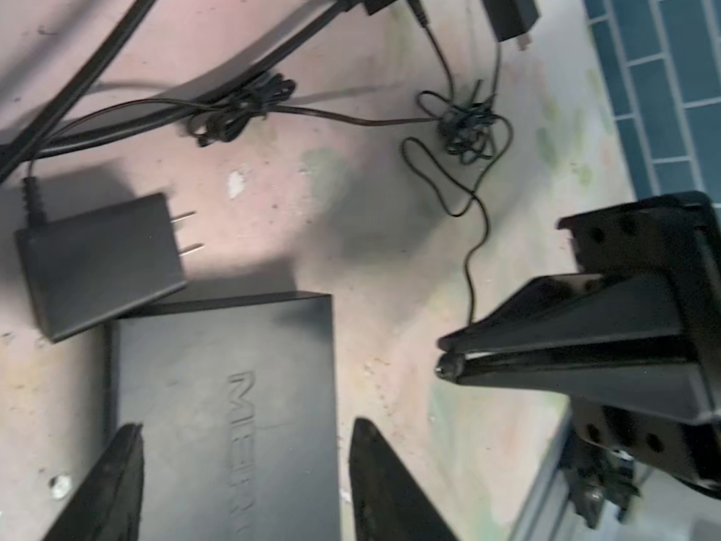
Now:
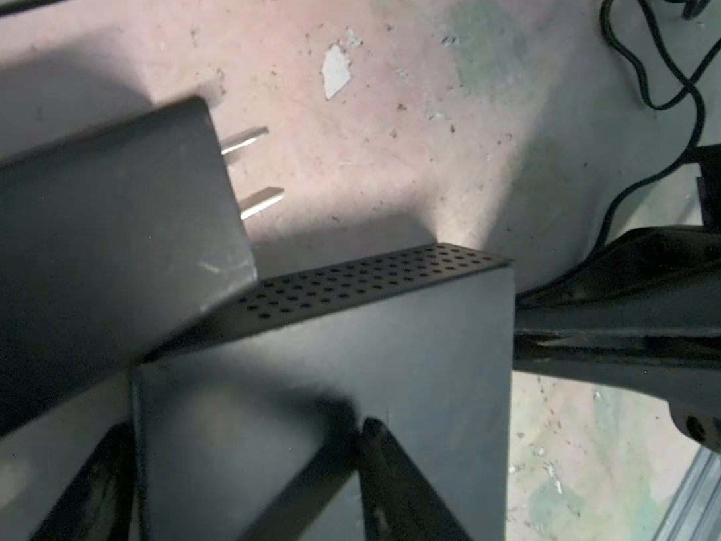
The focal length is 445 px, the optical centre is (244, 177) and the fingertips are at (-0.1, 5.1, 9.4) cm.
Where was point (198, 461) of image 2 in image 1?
[151, 373]
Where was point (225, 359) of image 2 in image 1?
[162, 323]
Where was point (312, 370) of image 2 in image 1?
[210, 337]
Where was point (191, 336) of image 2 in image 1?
[146, 310]
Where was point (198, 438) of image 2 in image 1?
[147, 361]
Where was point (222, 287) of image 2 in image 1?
[168, 284]
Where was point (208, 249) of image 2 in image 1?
[161, 264]
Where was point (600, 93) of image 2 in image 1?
[409, 207]
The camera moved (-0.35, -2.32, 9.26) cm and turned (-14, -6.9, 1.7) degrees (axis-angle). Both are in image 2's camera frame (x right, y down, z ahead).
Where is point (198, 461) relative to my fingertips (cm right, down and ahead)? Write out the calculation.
Match in image 1: (151, 373)
Lens distortion: small
With the camera's turn undone = (151, 373) rotated by (14, 6.9, -1.7) degrees = (214, 253)
Parallax in y = 253 - 461 = -208 px
Pixels from centre = 253 - 177 = 76 px
Depth = (focal length · move down - pixels from centre · move ahead) / parallax = (445 · (-2.32) - 76 · 9.26) / (-208) = (-1032.4 - 703.76) / (-208) = -1736.16 / (-208) = 8.3 cm
Right of the camera ≈ -0.8 cm
Down from the camera ≈ 4.9 cm
From the fingertips = (right, down, depth) - fingertips = (-0.8, 4.9, 8.3) - (-0.1, 5.1, 9.4) = (-0.7, -0.2, -1.1) cm
Between the fingers? yes
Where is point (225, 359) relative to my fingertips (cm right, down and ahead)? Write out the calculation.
Match in image 1: (162, 323)
Lens distortion: small
With the camera's turn undone = (162, 323) rotated by (14, 6.9, -1.7) degrees = (222, 210)
Parallax in y = 210 - 359 = -149 px
Pixels from centre = 210 - 177 = 33 px
Depth = (focal length · move down - pixels from centre · move ahead) / parallax = (445 · (-2.32) - 33 · 9.26) / (-149) = (-1032.4 - 305.58) / (-149) = -1337.98 / (-149) = 9.0 cm
Right of the camera ≈ -0.4 cm
Down from the camera ≈ 3.4 cm
From the fingertips = (right, down, depth) - fingertips = (-0.4, 3.4, 9.0) - (-0.1, 5.1, 9.4) = (-0.3, -1.7, -0.4) cm
Between the fingers? maybe
